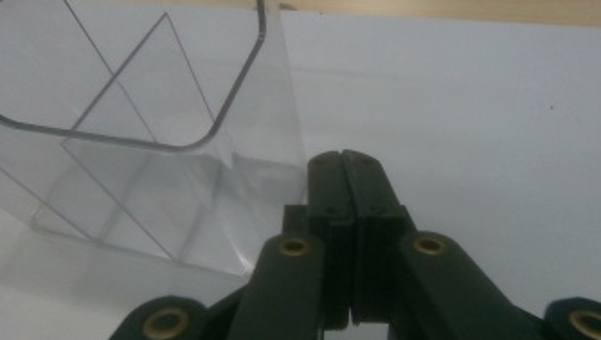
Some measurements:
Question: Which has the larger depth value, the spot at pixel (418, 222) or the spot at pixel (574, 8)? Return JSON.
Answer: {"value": "spot at pixel (574, 8)"}

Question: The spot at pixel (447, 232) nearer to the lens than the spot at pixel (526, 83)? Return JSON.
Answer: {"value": true}

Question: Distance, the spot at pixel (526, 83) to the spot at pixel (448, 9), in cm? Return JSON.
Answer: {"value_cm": 10.7}

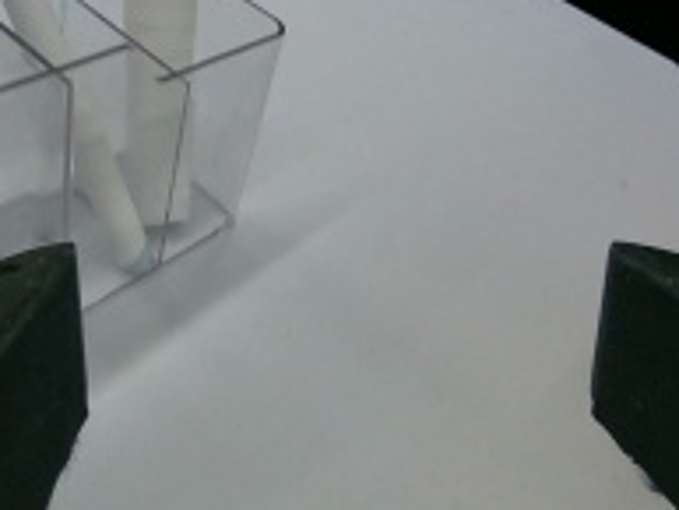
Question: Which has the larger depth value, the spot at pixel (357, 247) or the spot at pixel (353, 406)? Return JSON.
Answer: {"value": "spot at pixel (357, 247)"}

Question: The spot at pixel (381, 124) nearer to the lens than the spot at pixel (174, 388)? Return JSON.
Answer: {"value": false}

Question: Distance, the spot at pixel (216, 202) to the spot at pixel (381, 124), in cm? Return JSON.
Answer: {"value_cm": 12.3}

